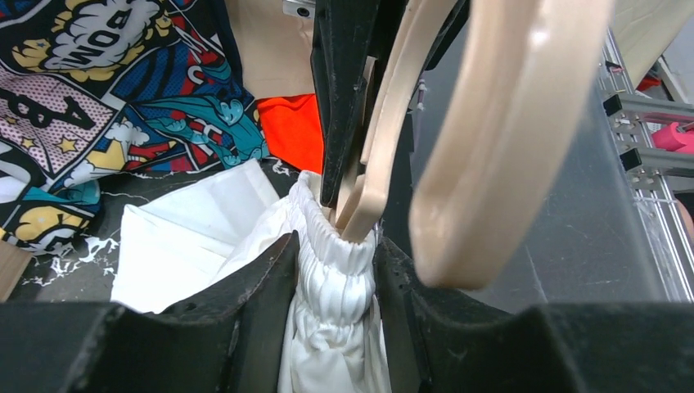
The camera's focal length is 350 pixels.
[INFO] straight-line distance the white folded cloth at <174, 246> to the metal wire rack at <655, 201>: 72.4 cm.
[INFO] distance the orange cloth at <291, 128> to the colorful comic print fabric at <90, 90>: 22.3 cm.
